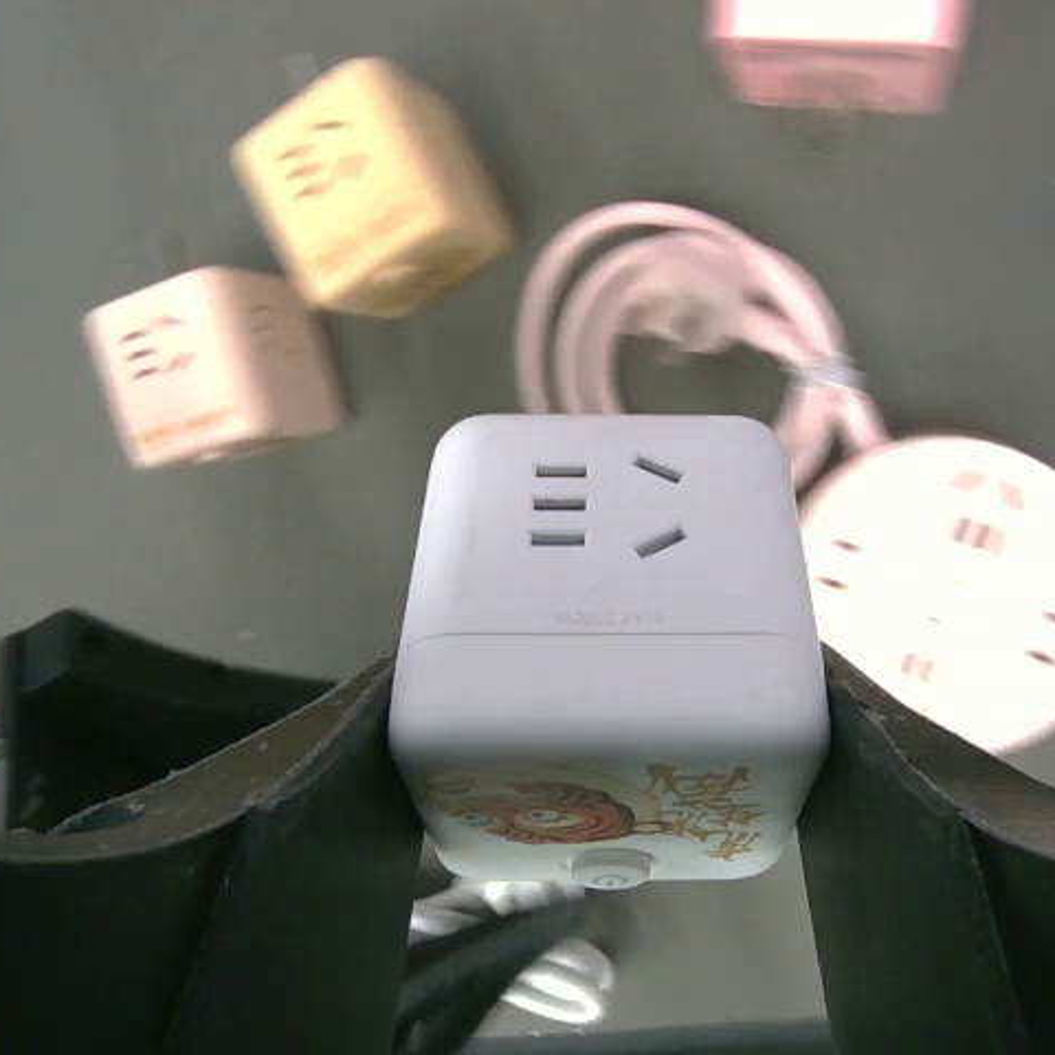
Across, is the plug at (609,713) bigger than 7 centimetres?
Nope
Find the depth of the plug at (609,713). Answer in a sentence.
It's about 10.6 centimetres away.
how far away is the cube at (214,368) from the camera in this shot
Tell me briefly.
Approximately 28.0 centimetres.
